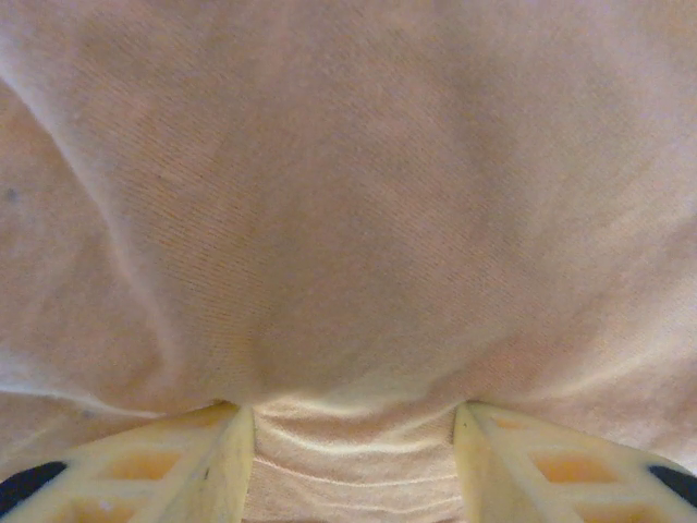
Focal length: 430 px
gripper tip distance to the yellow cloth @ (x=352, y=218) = 0.04 metres.
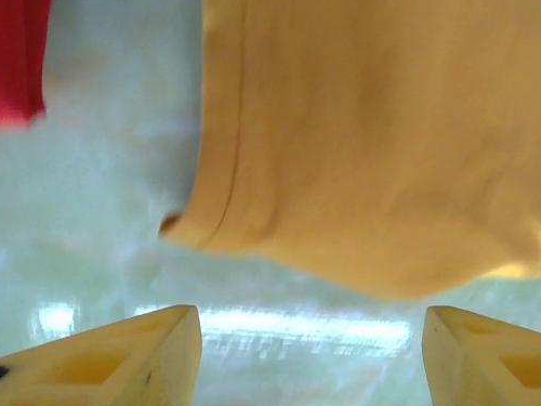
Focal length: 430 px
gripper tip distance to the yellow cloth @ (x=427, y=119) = 0.14 metres.
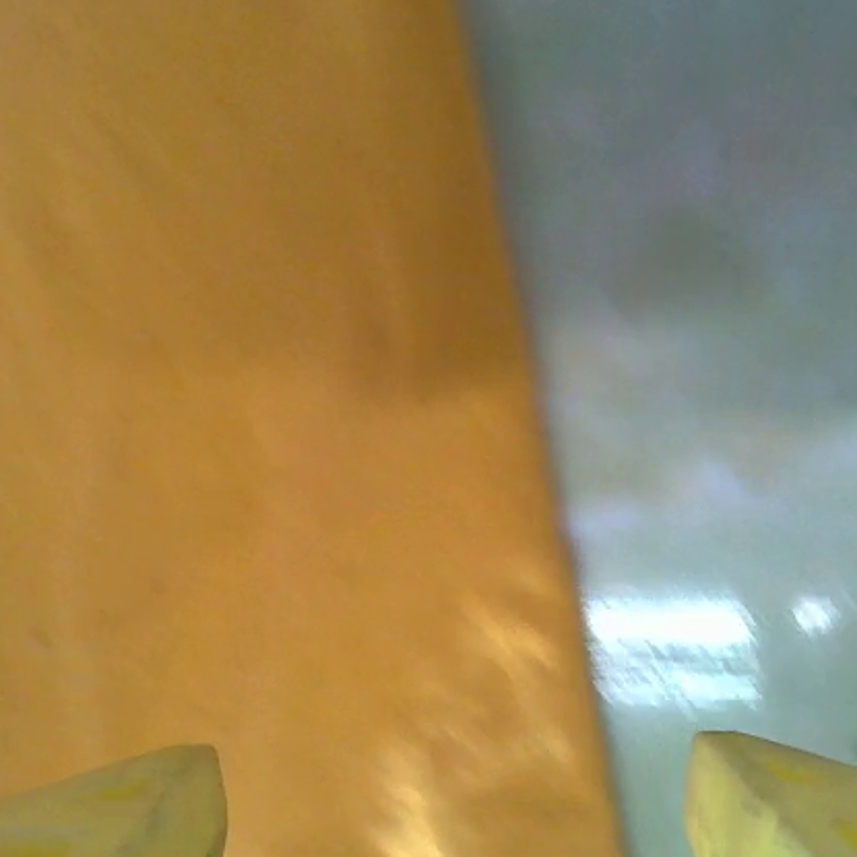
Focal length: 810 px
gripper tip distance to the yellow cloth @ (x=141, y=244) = 0.11 metres.
